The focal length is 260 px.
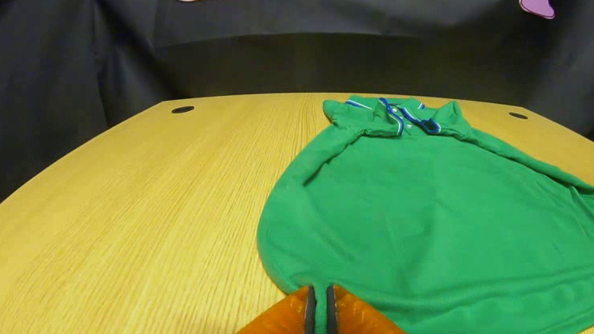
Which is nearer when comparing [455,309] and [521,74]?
[455,309]

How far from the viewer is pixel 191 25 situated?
53.5 cm

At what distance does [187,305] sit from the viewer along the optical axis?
0.395ft

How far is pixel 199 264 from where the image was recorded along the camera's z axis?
14.8 cm

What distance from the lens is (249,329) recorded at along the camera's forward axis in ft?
0.29

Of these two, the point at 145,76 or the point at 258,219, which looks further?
the point at 145,76

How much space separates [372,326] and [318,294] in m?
0.04

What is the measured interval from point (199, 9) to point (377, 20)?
0.45 metres

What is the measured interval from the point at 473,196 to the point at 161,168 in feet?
1.10

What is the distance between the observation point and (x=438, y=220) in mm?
177

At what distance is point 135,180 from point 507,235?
0.37 m

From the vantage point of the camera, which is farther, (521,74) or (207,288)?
(521,74)

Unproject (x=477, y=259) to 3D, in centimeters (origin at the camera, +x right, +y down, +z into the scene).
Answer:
(12.7, 7.3, 13.7)

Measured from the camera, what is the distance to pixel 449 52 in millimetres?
535

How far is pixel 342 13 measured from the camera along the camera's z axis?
0.51m

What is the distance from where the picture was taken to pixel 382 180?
233 mm

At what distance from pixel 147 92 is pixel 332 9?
1.785ft

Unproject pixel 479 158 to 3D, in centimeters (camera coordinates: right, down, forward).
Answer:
(21.9, -1.5, 25.3)

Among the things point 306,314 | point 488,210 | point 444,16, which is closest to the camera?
point 306,314

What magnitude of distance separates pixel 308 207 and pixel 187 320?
0.13m

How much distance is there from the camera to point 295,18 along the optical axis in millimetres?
524

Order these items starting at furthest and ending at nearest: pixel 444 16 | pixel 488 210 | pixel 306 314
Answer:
pixel 444 16 → pixel 488 210 → pixel 306 314

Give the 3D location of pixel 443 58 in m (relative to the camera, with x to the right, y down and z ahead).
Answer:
(0.377, -0.337, 0.544)
